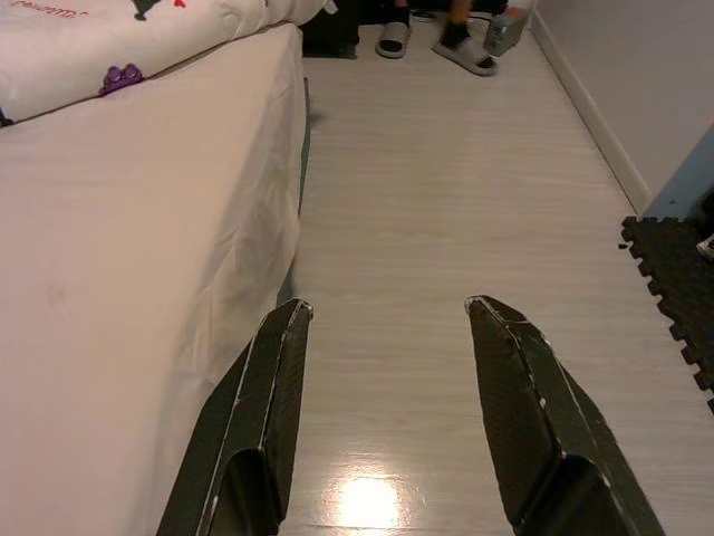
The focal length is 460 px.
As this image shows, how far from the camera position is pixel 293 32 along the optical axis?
0.963 m

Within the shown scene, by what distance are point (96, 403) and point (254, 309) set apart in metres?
0.247

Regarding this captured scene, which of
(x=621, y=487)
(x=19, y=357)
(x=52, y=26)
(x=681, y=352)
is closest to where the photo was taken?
(x=621, y=487)

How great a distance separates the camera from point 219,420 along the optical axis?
72 mm

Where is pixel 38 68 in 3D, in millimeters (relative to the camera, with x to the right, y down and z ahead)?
(-476, -295, 682)

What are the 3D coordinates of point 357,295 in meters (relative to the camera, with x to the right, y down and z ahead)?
(0.000, 0.061, 0.966)

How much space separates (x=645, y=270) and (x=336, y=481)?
820 millimetres

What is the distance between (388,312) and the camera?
94.2 centimetres

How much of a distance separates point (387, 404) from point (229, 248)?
1.499ft

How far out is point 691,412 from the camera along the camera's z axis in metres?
0.837

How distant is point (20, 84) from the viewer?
2.194 ft

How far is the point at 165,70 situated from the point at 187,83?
0.069m

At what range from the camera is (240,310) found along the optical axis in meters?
0.538

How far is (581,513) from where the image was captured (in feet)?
0.218

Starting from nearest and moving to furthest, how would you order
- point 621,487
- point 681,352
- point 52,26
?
point 621,487 → point 52,26 → point 681,352

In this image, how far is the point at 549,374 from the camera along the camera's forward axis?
0.079m

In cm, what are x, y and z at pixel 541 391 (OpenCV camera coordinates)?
(3.1, 2.1, 7.5)

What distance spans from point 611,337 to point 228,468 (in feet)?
3.350

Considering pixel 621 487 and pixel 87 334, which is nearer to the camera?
pixel 621 487

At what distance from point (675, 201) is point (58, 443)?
125.4 centimetres

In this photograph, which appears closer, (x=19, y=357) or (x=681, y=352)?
(x=19, y=357)

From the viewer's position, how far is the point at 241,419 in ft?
0.234
